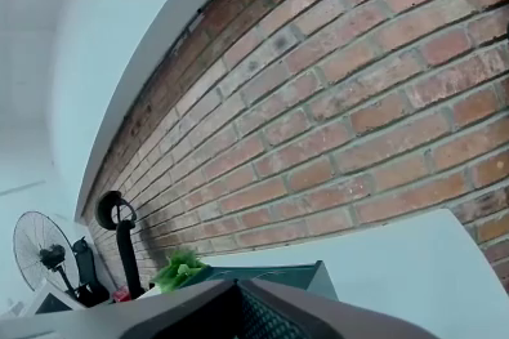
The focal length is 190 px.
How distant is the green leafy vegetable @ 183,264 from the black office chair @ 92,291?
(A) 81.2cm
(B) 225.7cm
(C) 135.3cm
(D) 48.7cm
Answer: B
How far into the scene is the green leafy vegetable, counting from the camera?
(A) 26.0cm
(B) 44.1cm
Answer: B
